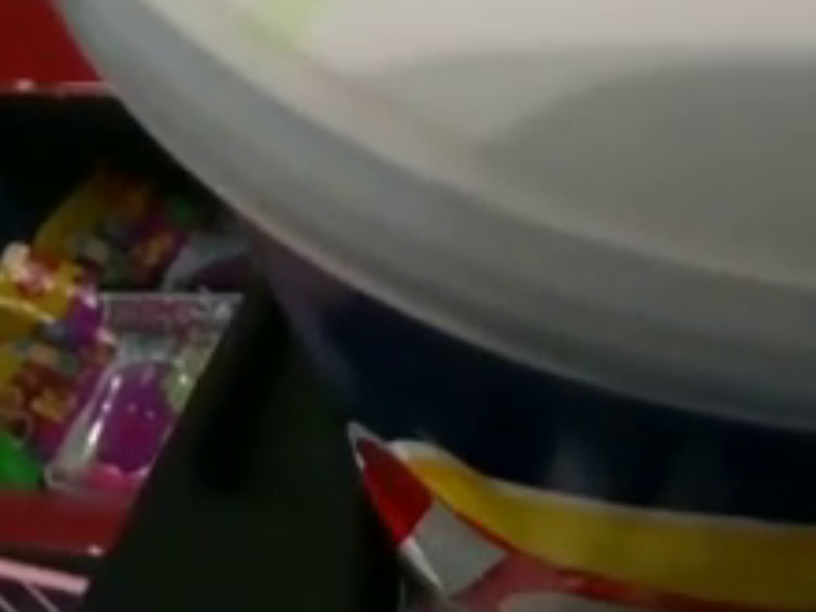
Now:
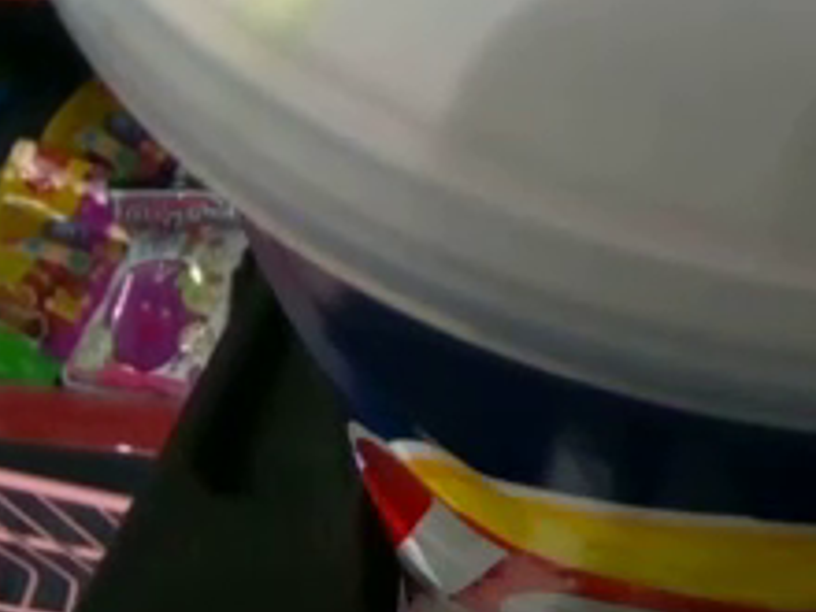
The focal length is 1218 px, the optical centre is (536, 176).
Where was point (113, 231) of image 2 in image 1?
[101, 334]
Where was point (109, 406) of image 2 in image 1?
[88, 508]
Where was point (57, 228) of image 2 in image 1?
[46, 330]
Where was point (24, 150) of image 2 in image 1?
[15, 253]
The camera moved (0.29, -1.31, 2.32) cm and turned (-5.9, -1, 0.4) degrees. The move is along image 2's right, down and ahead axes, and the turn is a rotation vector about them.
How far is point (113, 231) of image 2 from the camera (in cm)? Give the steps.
Same point in image 1: (101, 334)
Lens distortion: small
With the camera's turn undone = (101, 334) rotated by (5.9, 1, -0.4) degrees = (129, 210)
Parallax in y = 210 - 231 = -21 px
Pixels from centre = 210 - 176 = 34 px
Depth = (focal length * move down - pixels from centre * move ahead) / parallax = (1218 * (-1.31) - 34 * 2.32) / (-21) = (-1595.58 - 78.88) / (-21) = -1674.46 / (-21) = 79.7 cm
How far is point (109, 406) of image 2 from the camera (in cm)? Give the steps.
Same point in image 1: (88, 508)
Lens distortion: small
With the camera's turn undone = (88, 508) rotated by (5.9, 1, -0.4) degrees = (123, 378)
Parallax in y = 378 - 406 = -28 px
Pixels from centre = 378 - 176 = 202 px
Depth = (focal length * move down - pixels from centre * move ahead) / parallax = (1218 * (-1.31) - 202 * 2.32) / (-28) = (-1595.58 - 468.64) / (-28) = -2064.22 / (-28) = 73.7 cm
